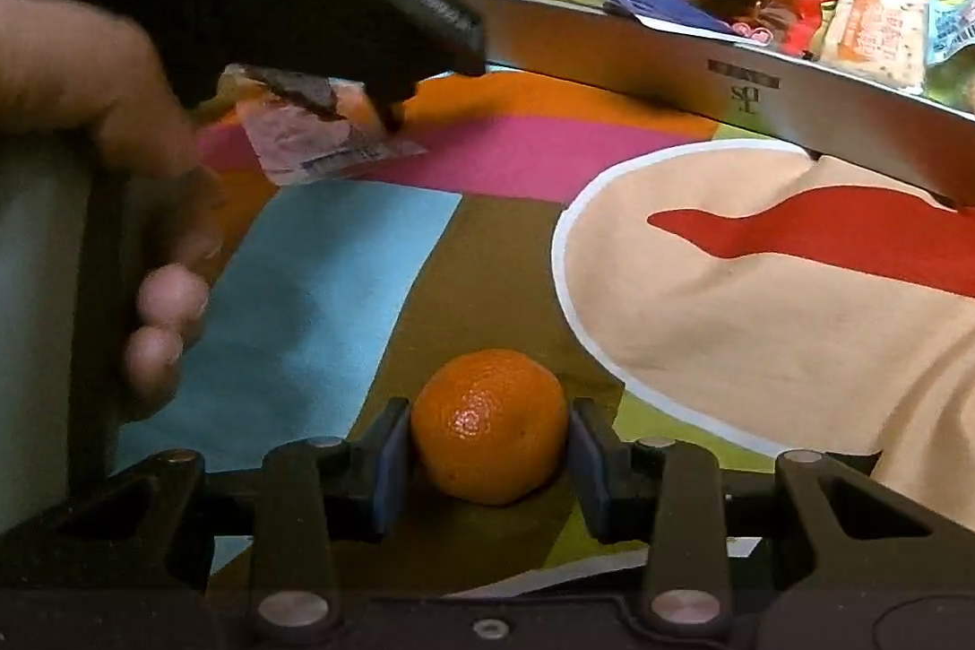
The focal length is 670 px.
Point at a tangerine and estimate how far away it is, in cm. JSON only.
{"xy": [490, 419], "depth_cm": 12.8}
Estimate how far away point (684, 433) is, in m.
0.16
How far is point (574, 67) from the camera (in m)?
0.24
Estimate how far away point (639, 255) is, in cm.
18.5
